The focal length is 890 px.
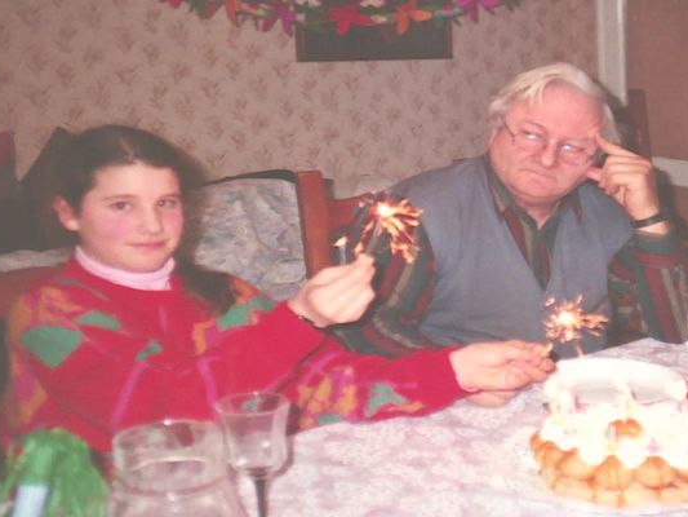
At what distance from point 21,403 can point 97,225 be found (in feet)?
0.91

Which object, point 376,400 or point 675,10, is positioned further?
point 675,10

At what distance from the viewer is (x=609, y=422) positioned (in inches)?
39.6

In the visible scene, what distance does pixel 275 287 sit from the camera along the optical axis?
8.43 ft

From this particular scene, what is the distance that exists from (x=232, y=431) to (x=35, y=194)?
6.07 feet

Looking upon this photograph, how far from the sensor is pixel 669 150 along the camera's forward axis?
427 cm

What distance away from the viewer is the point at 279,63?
352cm

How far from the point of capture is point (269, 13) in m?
3.41

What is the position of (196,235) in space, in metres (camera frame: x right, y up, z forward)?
(-0.40, 0.06, 2.44)

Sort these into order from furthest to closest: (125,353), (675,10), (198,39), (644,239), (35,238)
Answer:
1. (675,10)
2. (198,39)
3. (35,238)
4. (644,239)
5. (125,353)

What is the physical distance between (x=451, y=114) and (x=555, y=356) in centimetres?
234

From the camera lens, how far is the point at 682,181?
4.20 meters

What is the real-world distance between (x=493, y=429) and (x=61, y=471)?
0.70 metres

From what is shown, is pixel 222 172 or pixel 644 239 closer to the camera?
pixel 644 239

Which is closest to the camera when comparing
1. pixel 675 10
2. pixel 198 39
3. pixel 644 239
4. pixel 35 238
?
pixel 644 239

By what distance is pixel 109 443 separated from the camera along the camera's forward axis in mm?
1242

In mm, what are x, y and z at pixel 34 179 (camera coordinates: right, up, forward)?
(-930, 238, 2691)

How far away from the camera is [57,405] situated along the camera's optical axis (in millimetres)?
1271

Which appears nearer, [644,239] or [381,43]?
[644,239]

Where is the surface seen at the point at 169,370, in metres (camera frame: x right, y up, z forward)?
(-0.24, -0.15, 1.21)

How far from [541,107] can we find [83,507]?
1.34 m

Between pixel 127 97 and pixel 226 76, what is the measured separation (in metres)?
0.39

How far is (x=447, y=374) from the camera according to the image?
1.27m
